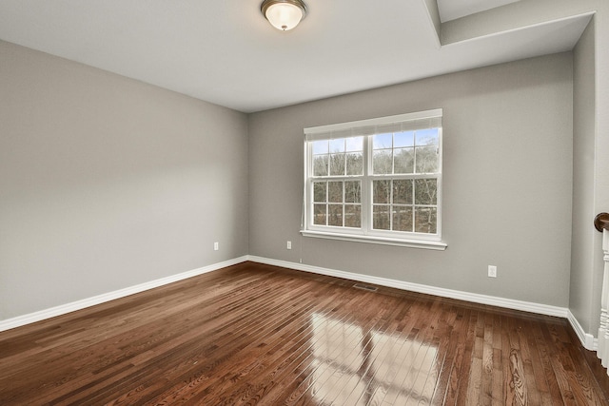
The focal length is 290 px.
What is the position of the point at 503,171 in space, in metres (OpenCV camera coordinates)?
(2.10, -0.33, 3.07)

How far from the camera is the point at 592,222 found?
7.43ft

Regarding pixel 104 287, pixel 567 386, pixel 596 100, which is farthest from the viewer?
pixel 104 287

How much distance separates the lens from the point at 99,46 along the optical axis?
8.95 ft

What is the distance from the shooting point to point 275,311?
3.04 m

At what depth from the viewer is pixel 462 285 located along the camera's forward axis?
10.9 feet

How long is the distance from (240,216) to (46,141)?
2.72 meters

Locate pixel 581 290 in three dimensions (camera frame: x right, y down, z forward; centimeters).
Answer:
(233, 73, 245)

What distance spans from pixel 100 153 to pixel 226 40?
194 cm

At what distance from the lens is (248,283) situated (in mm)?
3930

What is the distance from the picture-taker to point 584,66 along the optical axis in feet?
8.04

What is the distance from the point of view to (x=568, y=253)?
2.82 m

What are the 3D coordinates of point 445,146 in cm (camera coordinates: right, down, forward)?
(165, -66, 341)

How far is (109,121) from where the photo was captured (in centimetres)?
333

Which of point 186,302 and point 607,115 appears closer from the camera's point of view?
point 607,115

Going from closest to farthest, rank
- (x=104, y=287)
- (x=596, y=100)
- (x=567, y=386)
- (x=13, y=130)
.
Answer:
(x=567, y=386) → (x=596, y=100) → (x=13, y=130) → (x=104, y=287)

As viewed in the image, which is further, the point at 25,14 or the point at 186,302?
the point at 186,302

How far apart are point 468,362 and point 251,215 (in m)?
3.80

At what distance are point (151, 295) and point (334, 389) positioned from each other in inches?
104

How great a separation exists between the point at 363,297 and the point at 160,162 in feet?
10.1

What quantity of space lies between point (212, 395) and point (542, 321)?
298 cm

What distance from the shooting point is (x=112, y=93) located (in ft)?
11.0

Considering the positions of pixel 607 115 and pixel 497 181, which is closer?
pixel 607 115
